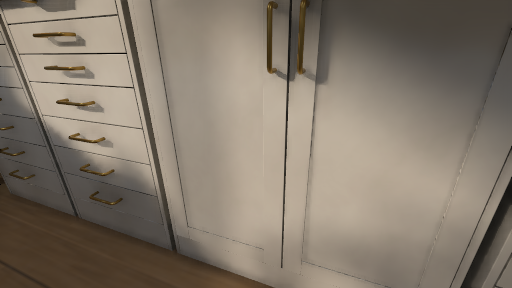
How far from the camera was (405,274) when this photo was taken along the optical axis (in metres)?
0.524

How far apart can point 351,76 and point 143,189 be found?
0.694 meters

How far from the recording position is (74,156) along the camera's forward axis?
84.8 cm

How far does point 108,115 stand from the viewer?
2.292 ft

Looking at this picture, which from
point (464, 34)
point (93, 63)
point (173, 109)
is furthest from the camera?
point (93, 63)

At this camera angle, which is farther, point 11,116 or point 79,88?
point 11,116

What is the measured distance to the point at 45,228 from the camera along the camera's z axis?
0.956 meters

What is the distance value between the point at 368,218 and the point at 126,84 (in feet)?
2.228

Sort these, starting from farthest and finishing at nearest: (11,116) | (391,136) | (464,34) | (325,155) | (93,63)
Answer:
1. (11,116)
2. (93,63)
3. (325,155)
4. (391,136)
5. (464,34)

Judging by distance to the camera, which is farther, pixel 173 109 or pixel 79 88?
pixel 79 88

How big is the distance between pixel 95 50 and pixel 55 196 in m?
0.764

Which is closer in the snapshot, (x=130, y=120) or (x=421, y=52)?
(x=421, y=52)

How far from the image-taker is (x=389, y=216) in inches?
19.23

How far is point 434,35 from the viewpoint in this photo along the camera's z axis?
35.7 cm

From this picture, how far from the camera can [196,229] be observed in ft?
2.415

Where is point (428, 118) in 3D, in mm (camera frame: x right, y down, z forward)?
(292, -43, 399)

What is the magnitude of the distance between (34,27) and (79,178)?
513 mm

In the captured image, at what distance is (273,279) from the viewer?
693mm

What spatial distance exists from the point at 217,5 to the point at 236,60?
0.108m

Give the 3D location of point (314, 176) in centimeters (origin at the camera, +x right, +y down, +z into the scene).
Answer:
(12.9, 7.2, 51.9)

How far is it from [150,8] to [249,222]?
56.8 cm

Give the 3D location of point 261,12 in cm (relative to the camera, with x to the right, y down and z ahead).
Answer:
(1.0, -24.3, 43.6)

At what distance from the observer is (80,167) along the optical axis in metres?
0.802
